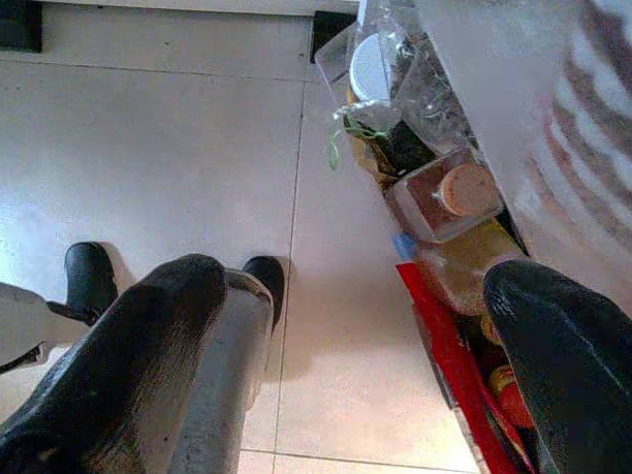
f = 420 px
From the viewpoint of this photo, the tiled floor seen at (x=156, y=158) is 64.0 centimeters away.
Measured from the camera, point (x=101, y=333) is 6.7 centimeters away.
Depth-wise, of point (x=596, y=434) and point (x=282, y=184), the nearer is point (x=596, y=434).
